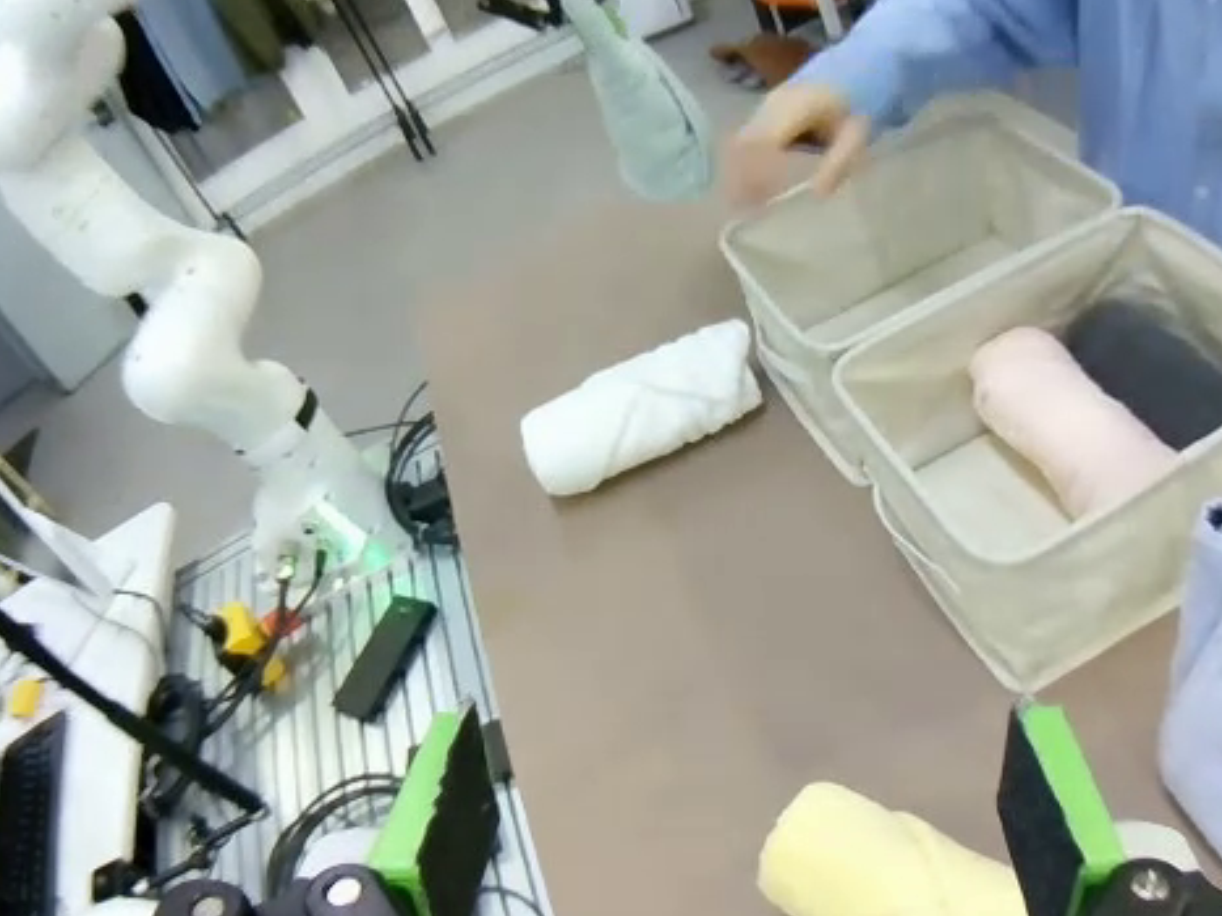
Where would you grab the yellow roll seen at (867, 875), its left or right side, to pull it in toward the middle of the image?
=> left
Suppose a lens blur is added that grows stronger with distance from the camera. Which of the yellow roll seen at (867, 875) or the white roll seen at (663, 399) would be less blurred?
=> the yellow roll
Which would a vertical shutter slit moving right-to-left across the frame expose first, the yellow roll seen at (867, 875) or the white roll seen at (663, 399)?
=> the yellow roll
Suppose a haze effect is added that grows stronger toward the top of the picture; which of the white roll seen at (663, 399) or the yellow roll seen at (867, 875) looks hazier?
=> the white roll
